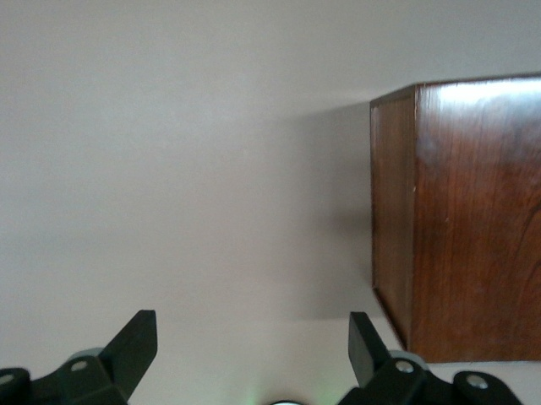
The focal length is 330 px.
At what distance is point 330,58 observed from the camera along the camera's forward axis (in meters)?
0.54

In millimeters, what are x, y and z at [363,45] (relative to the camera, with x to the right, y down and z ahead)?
(149, -263, 534)

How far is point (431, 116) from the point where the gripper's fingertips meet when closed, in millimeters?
305

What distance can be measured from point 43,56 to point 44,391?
25.60 inches

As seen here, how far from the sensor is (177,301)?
0.65 m

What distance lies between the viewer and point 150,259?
0.64 metres

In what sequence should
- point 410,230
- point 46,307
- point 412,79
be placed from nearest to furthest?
1. point 410,230
2. point 412,79
3. point 46,307

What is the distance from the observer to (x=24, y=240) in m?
0.64

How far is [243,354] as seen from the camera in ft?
2.20

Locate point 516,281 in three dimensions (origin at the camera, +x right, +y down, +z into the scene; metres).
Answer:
(0.289, 0.090, 0.386)

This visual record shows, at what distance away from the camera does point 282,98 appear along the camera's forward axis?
55.8 cm

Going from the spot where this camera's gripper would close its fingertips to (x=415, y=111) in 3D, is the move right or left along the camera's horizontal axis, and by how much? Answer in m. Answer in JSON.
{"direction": "right", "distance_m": 0.164}

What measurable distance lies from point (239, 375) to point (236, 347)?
0.07 m

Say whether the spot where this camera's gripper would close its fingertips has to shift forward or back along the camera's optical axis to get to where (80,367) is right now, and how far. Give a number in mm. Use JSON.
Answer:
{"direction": "back", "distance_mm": 60}

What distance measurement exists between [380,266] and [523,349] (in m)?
0.21

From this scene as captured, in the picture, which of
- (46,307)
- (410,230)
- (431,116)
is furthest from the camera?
(46,307)

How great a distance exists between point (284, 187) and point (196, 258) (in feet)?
0.72

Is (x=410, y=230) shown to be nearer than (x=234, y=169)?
Yes

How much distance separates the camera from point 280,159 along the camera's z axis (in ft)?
1.91

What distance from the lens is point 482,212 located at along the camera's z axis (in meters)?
0.37

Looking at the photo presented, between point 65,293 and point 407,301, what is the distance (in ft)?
2.12

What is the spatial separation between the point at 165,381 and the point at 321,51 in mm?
721

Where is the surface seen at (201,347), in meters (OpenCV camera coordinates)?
(-0.147, 0.291, 0.672)

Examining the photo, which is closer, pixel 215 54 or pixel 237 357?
pixel 215 54

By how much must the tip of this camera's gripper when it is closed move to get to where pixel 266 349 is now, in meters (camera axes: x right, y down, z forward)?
(-0.003, 0.230, 0.500)

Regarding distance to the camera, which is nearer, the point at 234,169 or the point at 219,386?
the point at 234,169

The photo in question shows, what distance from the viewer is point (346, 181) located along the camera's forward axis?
58.2 cm
